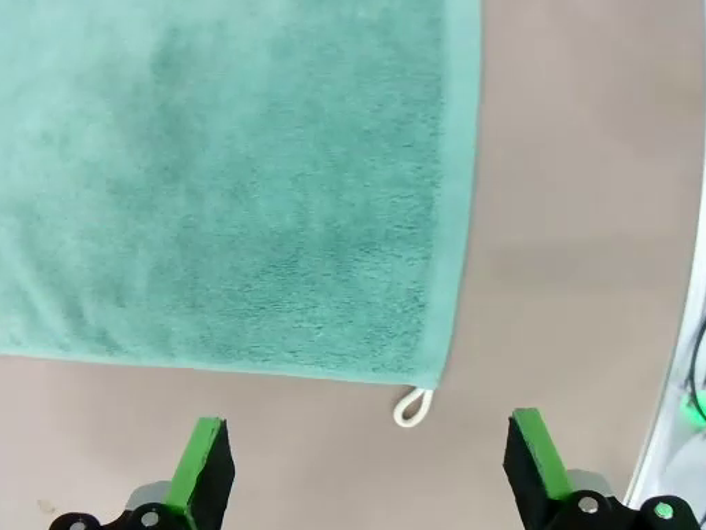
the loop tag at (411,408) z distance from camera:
30.6 cm.
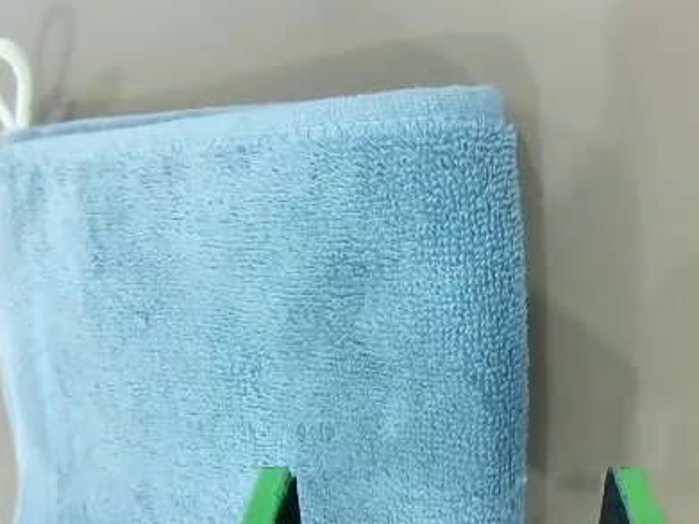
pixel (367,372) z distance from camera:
15.1 cm.
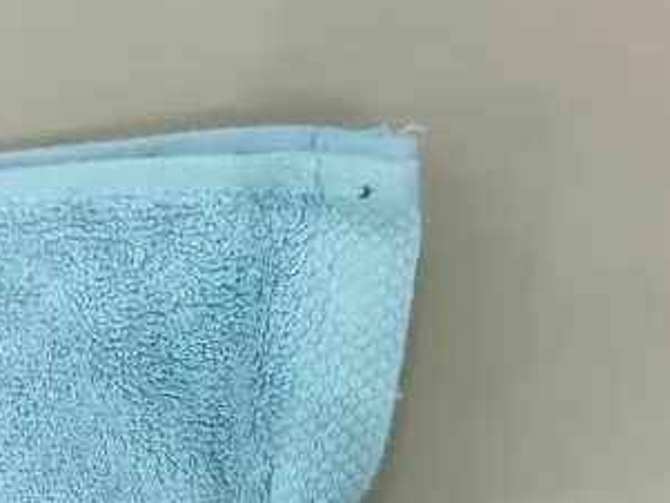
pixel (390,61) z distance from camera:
15.1 cm.
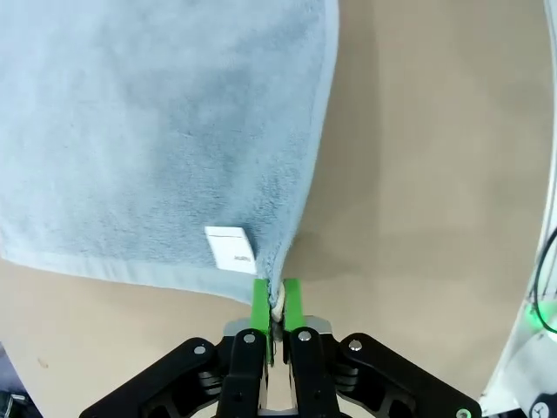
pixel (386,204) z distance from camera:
18.5 cm.
